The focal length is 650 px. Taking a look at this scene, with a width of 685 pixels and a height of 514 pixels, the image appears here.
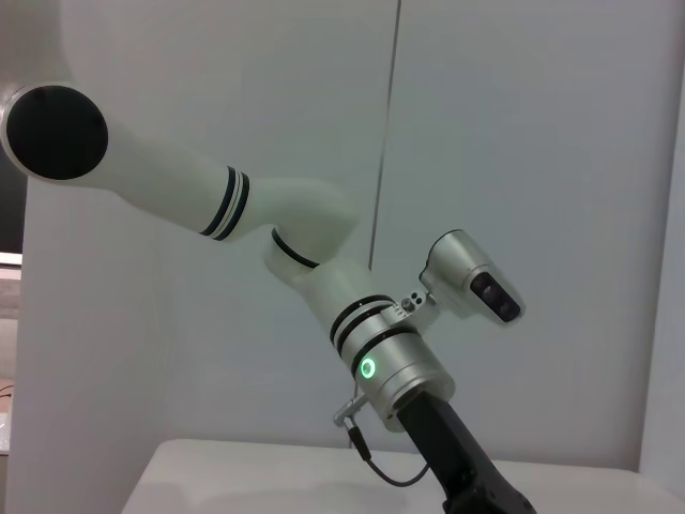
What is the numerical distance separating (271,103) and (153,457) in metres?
0.40

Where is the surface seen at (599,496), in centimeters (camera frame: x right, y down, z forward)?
(26.7, 25.4, 70.0)

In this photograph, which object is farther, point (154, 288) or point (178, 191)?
point (154, 288)

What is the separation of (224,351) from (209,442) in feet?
0.34

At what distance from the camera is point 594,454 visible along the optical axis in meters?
0.80

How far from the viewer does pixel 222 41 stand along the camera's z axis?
71.5 centimetres

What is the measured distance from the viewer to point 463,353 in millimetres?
776

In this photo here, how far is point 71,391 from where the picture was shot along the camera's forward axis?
2.376 ft

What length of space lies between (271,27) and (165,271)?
11.62 inches

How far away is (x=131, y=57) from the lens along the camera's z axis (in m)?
0.70

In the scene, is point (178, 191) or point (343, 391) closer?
point (178, 191)

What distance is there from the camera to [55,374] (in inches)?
28.37

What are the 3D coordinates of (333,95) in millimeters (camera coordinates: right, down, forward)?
(-19, -184, 734)

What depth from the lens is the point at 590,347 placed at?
789 millimetres

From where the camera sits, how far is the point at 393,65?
0.74 metres

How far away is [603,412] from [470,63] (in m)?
0.45

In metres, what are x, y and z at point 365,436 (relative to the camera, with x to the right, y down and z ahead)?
(0.019, 0.211, 0.773)

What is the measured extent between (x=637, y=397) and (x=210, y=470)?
20.14 inches

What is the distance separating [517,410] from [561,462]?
85 millimetres

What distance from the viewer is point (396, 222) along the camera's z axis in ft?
2.48
